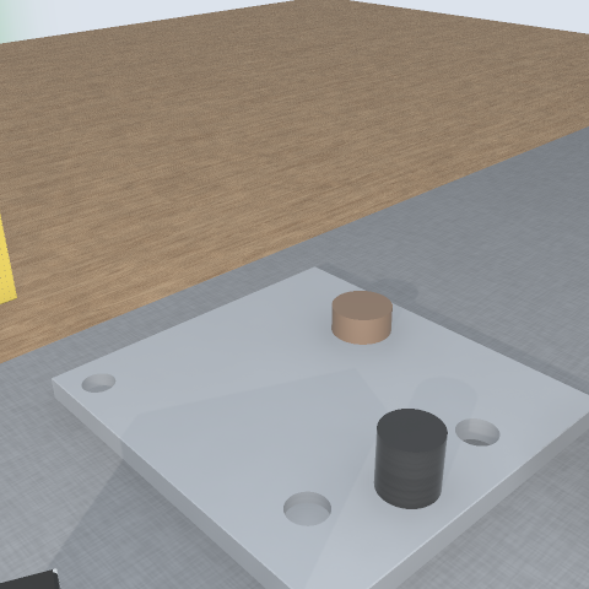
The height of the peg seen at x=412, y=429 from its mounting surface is 1 inch.
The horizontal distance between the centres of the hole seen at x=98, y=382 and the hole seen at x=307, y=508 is 5 inches.
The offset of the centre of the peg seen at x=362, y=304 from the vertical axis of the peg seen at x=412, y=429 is 5 inches.
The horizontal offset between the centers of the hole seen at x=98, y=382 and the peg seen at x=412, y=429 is 6 inches.
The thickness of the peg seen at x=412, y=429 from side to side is 1 inch.
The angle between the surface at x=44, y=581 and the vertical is 90 degrees.
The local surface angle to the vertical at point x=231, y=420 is 90 degrees.
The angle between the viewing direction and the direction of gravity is 62 degrees.
